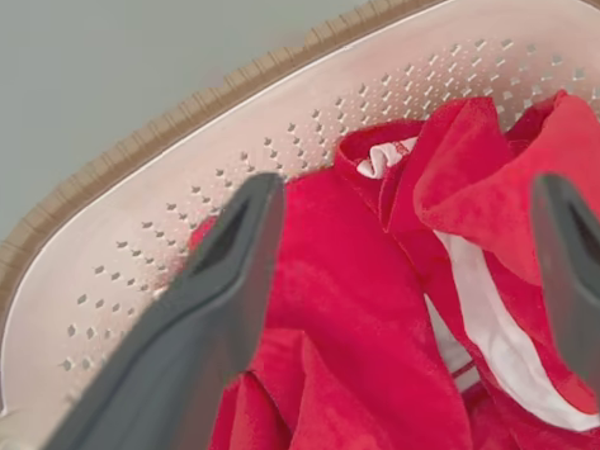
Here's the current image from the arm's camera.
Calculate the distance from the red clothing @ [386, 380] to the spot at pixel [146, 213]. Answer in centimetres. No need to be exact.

11 cm

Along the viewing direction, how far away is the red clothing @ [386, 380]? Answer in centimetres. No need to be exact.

25 cm

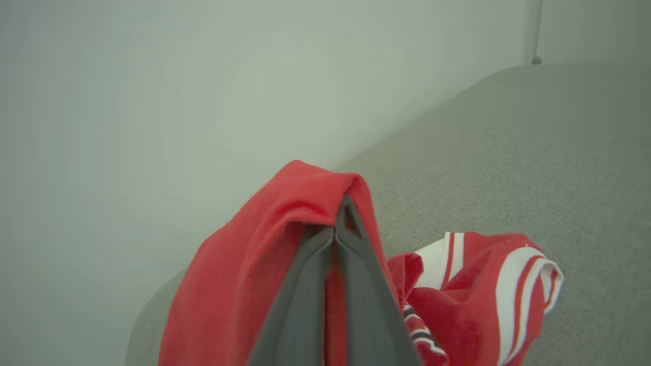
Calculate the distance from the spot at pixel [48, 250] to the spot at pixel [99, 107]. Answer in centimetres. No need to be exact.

24 cm

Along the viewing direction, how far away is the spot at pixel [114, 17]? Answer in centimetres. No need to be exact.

31 cm

